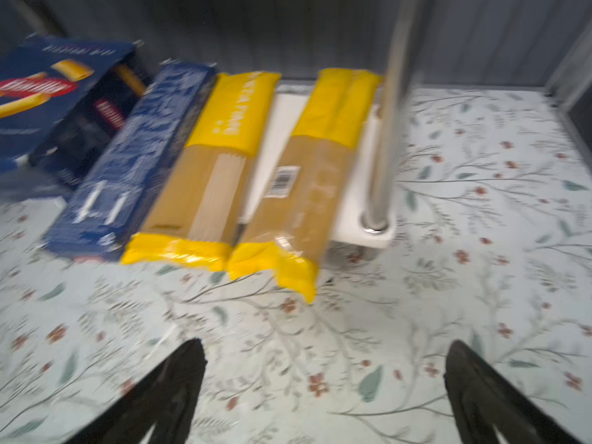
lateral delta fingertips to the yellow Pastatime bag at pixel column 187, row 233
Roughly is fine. That's 13 centimeters left.
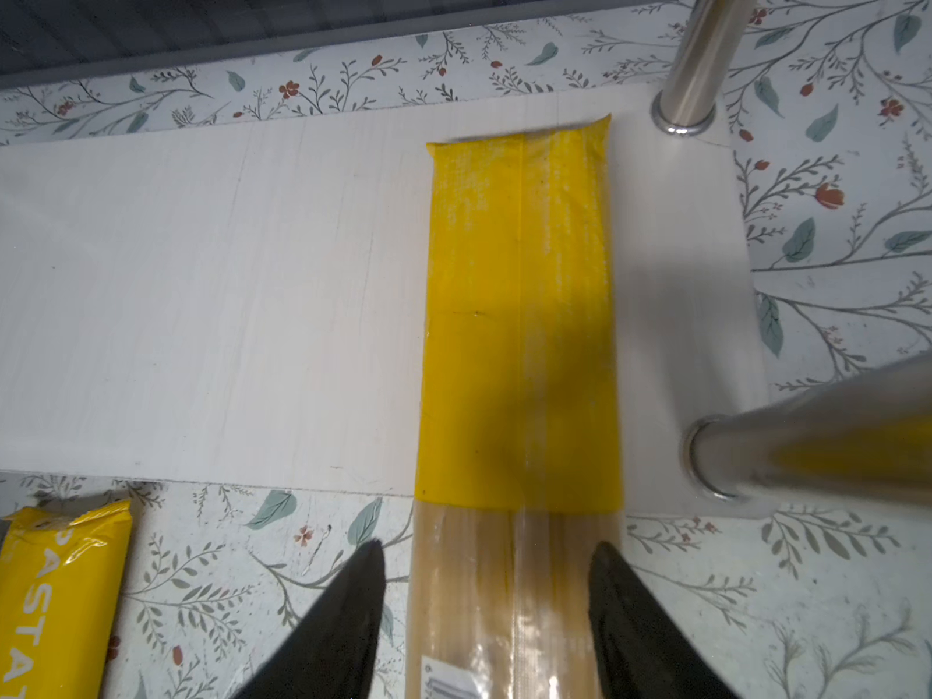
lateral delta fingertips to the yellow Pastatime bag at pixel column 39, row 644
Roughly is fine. That's 24 centimeters left.
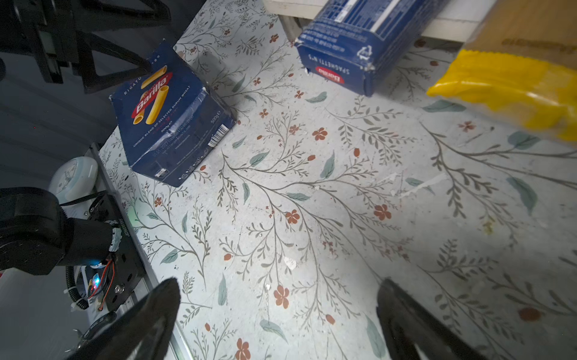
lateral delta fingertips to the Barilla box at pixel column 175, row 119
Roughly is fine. That's 13 centimeters left.
